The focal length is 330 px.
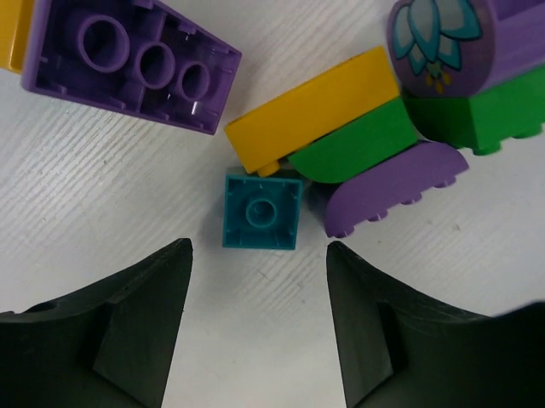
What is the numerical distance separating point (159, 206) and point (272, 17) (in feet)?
0.315

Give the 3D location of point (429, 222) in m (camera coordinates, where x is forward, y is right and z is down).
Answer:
(0.171, 0.083, 0.007)

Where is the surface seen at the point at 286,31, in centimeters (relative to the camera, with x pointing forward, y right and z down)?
(13.8, 0.7, -7.5)

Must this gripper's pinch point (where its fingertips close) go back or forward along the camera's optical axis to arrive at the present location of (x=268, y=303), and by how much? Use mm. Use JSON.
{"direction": "forward", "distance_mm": 27}

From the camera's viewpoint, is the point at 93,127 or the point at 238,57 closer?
the point at 238,57

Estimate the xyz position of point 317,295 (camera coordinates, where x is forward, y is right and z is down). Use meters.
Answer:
(0.178, 0.026, 0.046)

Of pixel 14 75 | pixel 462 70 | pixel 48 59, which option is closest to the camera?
pixel 48 59

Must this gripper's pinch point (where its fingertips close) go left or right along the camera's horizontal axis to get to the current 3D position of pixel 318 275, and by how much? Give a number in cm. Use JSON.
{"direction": "right", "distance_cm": 3.2}

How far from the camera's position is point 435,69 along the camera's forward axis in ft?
0.387

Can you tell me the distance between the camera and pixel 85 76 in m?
0.087

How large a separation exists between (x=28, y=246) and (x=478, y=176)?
22.1 centimetres

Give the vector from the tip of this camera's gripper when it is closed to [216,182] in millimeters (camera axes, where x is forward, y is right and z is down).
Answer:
(5, -19, -29)

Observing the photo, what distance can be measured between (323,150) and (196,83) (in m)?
0.051

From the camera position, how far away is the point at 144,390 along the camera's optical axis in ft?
0.317

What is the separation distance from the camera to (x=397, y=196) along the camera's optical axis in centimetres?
13.3

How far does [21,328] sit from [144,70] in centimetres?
8.0

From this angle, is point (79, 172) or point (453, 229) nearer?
point (79, 172)

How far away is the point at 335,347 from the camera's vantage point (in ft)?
0.621

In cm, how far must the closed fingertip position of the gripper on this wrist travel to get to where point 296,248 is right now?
2.7

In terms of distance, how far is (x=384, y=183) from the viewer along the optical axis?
13.1 centimetres

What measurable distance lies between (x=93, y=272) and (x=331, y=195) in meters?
0.120

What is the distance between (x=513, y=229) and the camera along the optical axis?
0.178 m

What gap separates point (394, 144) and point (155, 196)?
0.105m

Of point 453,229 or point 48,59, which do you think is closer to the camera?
point 48,59

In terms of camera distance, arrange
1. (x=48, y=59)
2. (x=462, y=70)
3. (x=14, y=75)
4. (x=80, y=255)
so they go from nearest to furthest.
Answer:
(x=48, y=59)
(x=462, y=70)
(x=14, y=75)
(x=80, y=255)

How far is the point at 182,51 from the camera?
0.351 feet

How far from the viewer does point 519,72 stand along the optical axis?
101 mm
